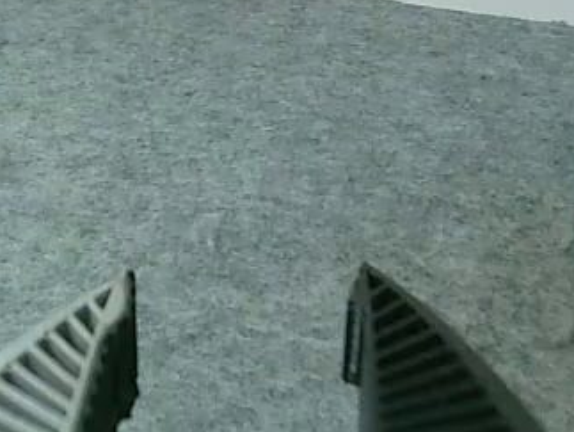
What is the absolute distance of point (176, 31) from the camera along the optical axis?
1.579ft

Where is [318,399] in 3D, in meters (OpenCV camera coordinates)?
(0.011, 0.065, 0.291)

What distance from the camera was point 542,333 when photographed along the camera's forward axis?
323mm

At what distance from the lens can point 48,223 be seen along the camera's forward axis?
345mm

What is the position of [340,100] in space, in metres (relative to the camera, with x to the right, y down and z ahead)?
(0.029, -0.062, 0.431)

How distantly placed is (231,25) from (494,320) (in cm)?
25.4

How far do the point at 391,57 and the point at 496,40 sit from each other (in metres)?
0.075

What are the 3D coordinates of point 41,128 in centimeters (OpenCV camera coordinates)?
(-12.5, -4.4, 39.7)

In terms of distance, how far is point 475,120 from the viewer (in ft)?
1.406

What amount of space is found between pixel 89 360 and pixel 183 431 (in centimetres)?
18.4

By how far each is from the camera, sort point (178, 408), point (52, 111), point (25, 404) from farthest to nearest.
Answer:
point (52, 111), point (178, 408), point (25, 404)

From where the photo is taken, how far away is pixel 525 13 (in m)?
0.541

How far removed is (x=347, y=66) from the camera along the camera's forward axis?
45.8 centimetres

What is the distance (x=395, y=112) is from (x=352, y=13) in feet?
0.368

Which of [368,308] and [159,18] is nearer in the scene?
[368,308]

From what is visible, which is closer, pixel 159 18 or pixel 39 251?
pixel 39 251

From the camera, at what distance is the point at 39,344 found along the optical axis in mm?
104

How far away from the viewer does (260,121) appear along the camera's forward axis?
410 millimetres

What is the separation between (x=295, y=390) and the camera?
0.963ft

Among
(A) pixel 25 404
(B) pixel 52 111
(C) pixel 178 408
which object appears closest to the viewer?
(A) pixel 25 404

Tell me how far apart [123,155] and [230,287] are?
0.333 feet
